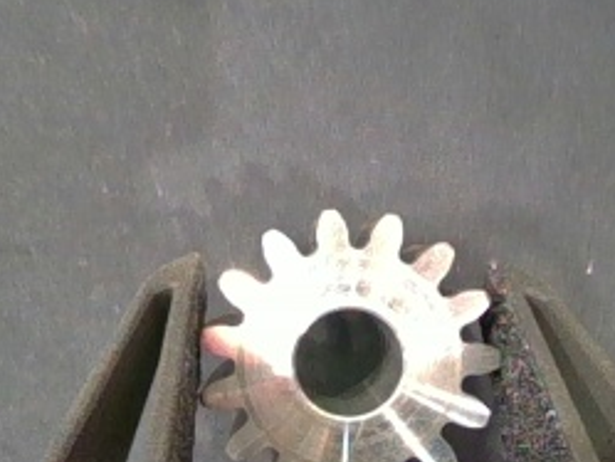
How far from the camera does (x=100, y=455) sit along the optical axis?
8.6 centimetres

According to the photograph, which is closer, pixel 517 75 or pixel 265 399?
pixel 265 399

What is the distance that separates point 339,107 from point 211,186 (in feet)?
0.095

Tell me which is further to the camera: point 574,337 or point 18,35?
point 18,35

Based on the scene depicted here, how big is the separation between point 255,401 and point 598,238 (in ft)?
0.262

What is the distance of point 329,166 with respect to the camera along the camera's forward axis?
0.510ft

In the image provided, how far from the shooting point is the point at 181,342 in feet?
0.318

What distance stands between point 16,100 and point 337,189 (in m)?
0.064

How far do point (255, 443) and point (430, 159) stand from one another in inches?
2.69

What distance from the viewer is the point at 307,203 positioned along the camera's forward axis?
0.507 ft

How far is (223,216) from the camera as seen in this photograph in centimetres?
15.4

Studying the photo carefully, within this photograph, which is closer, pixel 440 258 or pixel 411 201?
pixel 440 258

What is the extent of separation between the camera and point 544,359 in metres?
0.098

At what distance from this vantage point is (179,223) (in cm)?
15.3

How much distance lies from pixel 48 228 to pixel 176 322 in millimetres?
62

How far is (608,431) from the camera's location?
94 millimetres

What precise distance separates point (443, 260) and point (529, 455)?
3.7 cm

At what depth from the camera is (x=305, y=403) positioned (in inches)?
4.51

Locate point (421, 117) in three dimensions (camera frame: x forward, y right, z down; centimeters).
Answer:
(15.7, 2.2, -2.1)

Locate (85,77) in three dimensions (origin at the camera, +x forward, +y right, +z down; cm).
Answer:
(15.5, -4.3, -2.9)

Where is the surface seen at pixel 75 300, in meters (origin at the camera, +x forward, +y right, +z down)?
(0.151, -0.044, 0.013)

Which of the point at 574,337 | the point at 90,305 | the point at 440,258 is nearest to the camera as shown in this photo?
the point at 574,337

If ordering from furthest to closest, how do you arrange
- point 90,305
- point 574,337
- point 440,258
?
point 90,305 > point 440,258 > point 574,337
